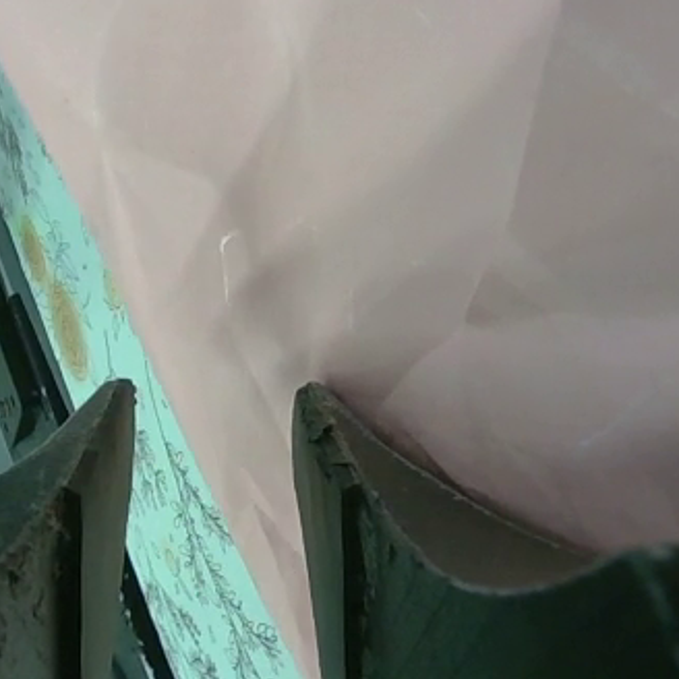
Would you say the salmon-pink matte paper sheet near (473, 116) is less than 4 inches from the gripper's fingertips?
yep

